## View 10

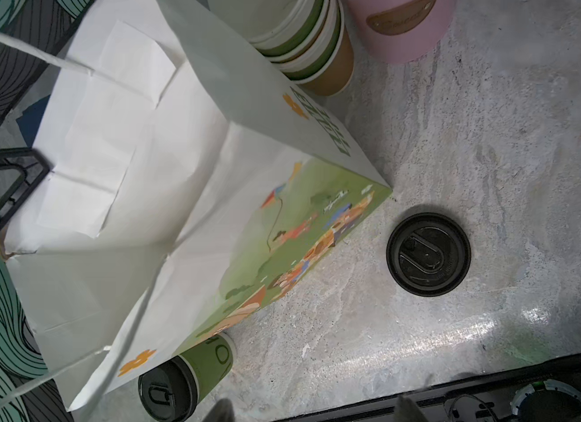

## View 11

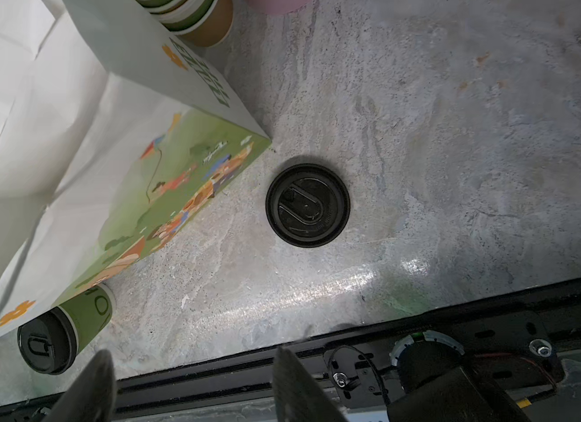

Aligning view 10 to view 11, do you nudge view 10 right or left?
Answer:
Left
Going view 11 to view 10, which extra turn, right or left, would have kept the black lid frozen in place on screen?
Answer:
Right
